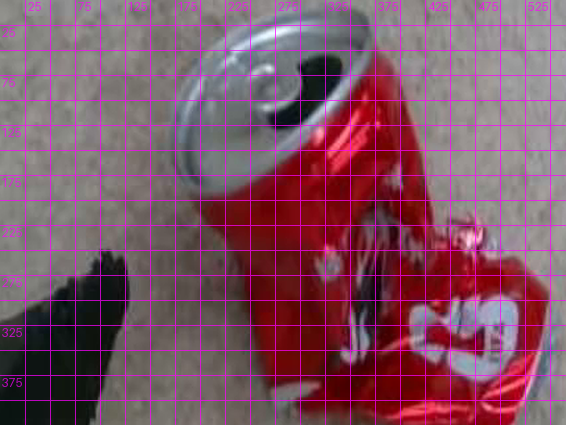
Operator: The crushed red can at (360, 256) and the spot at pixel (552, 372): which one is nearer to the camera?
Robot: the crushed red can at (360, 256)
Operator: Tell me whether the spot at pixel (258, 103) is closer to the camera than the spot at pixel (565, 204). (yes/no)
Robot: yes
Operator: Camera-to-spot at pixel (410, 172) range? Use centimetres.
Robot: around 15cm
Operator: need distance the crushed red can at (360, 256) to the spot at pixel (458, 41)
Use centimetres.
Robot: around 14cm
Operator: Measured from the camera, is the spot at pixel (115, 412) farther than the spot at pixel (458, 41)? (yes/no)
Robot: no
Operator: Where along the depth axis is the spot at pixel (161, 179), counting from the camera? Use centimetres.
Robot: around 19cm
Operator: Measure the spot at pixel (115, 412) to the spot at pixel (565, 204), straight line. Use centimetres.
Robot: around 23cm
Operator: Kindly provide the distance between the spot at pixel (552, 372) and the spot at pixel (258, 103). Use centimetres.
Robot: around 18cm
